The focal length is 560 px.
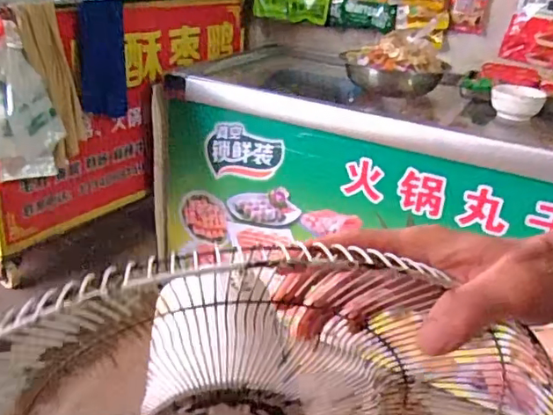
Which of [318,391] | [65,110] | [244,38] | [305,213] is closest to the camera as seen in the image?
[318,391]

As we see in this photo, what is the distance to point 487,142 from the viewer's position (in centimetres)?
138.1

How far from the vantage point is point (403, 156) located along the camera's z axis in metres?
1.46

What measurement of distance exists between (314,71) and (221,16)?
1.242 feet

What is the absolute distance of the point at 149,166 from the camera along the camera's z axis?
1.88m

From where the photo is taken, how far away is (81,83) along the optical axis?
61.52 inches

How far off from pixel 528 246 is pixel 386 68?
1409 mm

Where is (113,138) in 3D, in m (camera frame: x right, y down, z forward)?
(-0.494, -0.210, 1.693)

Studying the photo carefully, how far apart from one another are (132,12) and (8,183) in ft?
2.03

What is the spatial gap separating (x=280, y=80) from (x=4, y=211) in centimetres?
100.3

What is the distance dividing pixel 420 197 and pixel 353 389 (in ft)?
3.71

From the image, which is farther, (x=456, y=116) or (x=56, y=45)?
(x=456, y=116)

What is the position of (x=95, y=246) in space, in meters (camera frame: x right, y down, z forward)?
(-0.559, 0.120, 1.734)

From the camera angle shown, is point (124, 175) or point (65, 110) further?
point (124, 175)

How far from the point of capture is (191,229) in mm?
1856

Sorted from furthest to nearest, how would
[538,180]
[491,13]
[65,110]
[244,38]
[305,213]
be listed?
[244,38], [491,13], [305,213], [65,110], [538,180]

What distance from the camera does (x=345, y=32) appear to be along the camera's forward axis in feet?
6.71

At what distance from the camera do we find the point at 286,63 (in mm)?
1986

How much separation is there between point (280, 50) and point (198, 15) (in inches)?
13.95

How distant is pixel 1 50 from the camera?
4.173 feet

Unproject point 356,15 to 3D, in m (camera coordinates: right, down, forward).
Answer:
(0.280, -0.672, 1.949)

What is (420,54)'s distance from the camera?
164.7 cm
